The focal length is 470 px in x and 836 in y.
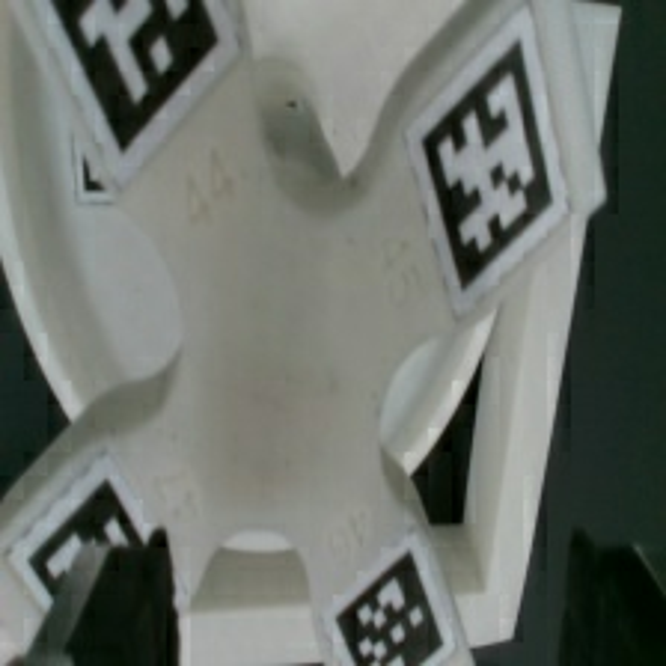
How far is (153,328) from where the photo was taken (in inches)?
7.89

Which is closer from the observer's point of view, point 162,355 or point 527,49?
point 527,49

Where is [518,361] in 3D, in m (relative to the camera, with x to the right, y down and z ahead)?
(0.078, 0.008, 0.203)

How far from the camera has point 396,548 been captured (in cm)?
10.6

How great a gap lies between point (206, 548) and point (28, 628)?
0.038 m

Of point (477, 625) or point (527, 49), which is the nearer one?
point (527, 49)

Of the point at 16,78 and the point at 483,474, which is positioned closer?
the point at 16,78

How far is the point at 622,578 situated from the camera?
72 millimetres

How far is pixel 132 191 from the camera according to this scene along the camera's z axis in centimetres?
8.0

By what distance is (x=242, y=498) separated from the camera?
97 millimetres

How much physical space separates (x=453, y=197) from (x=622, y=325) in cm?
19.5

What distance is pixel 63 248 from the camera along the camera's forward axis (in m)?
0.185

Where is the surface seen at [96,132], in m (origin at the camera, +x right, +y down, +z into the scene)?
(-0.039, -0.018, 0.077)

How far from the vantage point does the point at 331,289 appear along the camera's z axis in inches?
3.50

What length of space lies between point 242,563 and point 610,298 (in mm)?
195

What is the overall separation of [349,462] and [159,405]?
0.038 metres

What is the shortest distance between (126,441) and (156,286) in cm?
11.4

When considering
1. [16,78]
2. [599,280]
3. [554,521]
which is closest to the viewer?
[16,78]

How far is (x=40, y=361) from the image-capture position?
0.598ft

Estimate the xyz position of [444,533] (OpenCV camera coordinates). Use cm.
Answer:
(5.7, 6.2, 25.0)

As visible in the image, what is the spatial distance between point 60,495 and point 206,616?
0.432 feet

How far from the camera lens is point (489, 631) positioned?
0.779 feet

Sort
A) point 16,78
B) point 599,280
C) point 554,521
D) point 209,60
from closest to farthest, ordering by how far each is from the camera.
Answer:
point 209,60 → point 16,78 → point 599,280 → point 554,521
